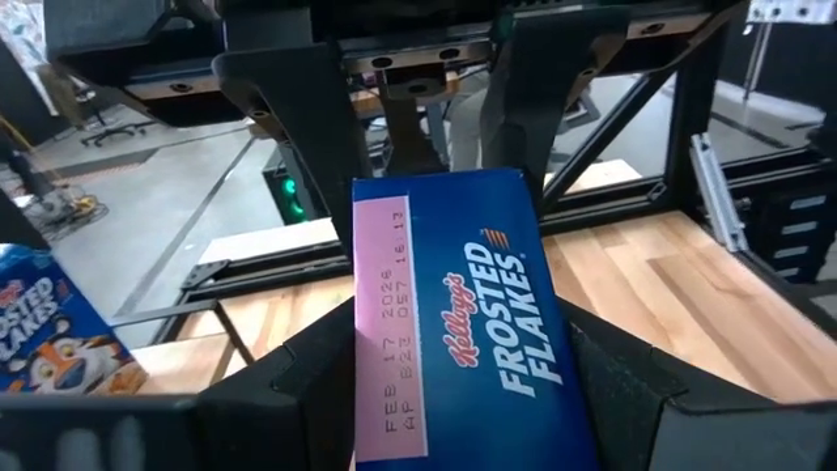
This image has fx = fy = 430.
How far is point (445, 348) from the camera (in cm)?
8.0
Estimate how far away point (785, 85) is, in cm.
261.1
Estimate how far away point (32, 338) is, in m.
0.245
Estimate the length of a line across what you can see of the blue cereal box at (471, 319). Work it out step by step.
Real span ≈ 4.2 cm
Opposite edges: (356, 321), (564, 319)
Span in the image = √((564 − 356)² + (321 − 319)²) = 208 px
